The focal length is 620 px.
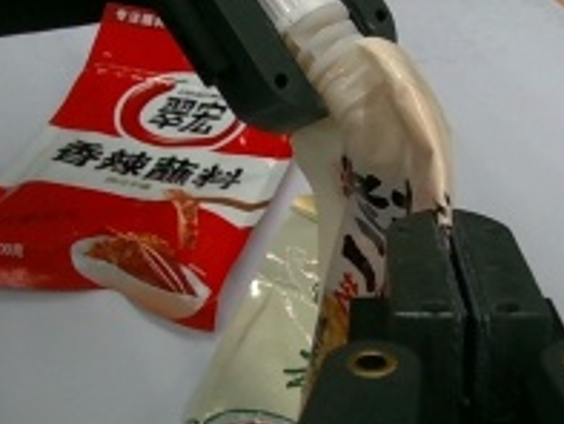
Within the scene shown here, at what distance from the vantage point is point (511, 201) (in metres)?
0.355

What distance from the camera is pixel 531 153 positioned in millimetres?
382

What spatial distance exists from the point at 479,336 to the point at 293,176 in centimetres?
30.6

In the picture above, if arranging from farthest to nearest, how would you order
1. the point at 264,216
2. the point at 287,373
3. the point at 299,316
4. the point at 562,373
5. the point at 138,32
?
1. the point at 138,32
2. the point at 264,216
3. the point at 299,316
4. the point at 287,373
5. the point at 562,373

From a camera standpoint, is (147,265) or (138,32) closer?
(147,265)

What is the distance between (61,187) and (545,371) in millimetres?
331

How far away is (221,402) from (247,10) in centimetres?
18.0

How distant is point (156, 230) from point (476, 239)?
0.246 metres

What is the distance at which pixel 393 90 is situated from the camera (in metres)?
0.123

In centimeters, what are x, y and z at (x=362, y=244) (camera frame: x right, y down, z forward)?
(1.9, 0.8, 14.3)

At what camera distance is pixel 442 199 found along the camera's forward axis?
0.358 ft

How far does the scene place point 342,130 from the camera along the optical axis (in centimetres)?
13.5

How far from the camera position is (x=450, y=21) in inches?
19.41

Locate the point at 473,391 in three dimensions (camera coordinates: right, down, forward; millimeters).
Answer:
(24, 23, 75)

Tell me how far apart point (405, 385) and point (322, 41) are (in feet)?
0.276

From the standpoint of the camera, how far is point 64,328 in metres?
0.314

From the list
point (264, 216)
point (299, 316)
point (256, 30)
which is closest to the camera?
point (256, 30)

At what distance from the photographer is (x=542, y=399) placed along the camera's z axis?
2.56 inches

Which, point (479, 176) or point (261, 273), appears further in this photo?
point (479, 176)

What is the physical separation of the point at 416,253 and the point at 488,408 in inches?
0.99

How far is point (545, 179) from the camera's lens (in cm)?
36.7

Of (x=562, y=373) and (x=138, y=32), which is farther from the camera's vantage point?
(x=138, y=32)

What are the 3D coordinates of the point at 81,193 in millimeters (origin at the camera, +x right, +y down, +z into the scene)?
(-104, -10, 354)
